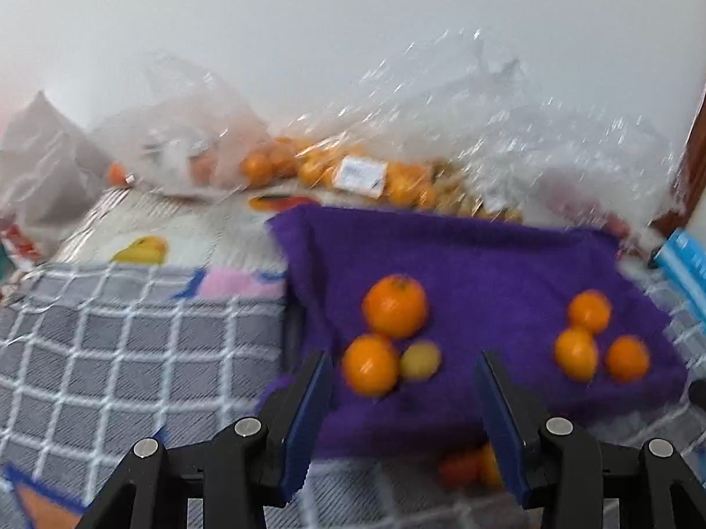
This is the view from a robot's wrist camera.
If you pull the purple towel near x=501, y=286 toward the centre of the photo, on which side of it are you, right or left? Left
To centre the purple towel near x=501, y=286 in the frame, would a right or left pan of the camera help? Right
